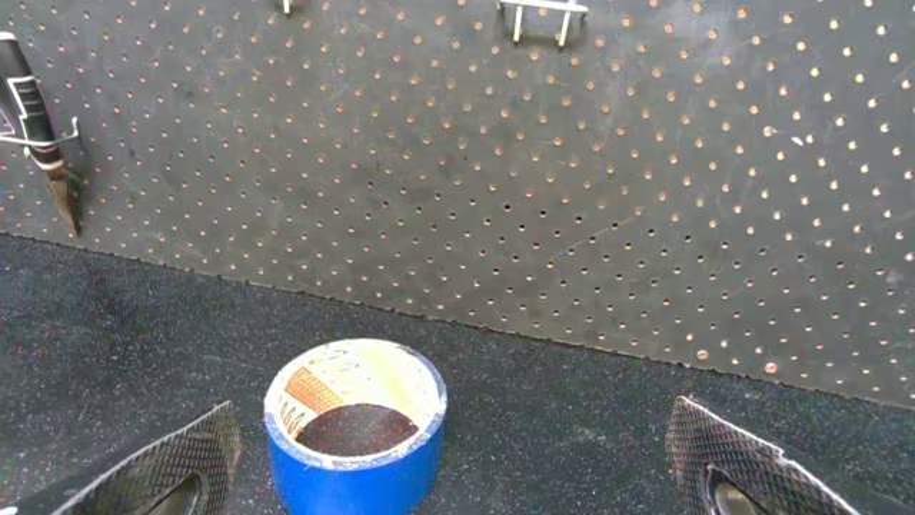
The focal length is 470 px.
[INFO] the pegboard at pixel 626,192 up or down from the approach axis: down
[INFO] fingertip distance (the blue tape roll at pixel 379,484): 13.4 cm
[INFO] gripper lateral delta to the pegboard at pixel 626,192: 11.3 cm right
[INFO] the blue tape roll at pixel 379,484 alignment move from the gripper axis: 3.5 cm left, then 11.3 cm down
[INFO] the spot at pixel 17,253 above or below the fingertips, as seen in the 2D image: above
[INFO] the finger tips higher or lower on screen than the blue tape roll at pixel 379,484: higher
